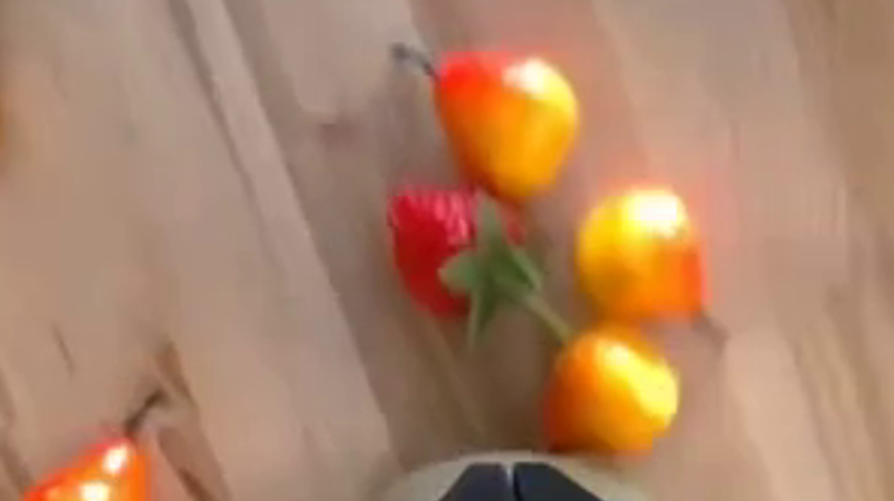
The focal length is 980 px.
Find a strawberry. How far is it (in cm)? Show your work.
Pixel: (466, 270)
Opposite edges: (441, 188), (485, 320)
Apparent span = √((485 − 441)² + (320 − 188)²) = 139 px
Actual span ≈ 3.2 cm
Distance = focal length × actual span ÷ apparent span = 980 × 3.2 ÷ 139 = 22.6 cm
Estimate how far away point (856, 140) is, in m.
0.247
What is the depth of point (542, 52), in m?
0.245
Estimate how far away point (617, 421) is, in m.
0.229
